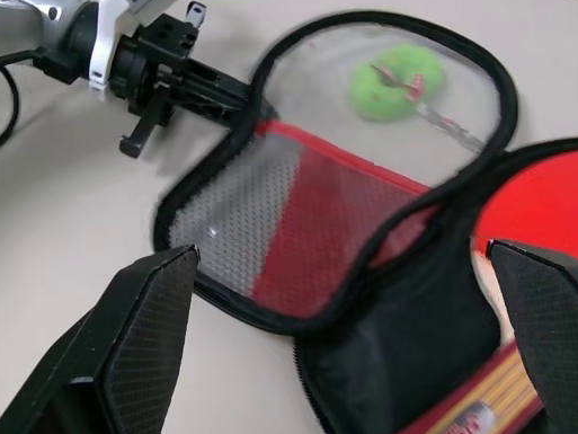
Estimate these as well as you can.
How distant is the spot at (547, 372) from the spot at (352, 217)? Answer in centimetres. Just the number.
18
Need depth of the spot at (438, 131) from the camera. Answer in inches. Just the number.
12
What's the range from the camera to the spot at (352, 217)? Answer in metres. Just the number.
0.26
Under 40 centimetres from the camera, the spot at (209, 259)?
Yes
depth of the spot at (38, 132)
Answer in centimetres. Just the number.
32
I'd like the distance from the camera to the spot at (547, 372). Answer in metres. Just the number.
0.08
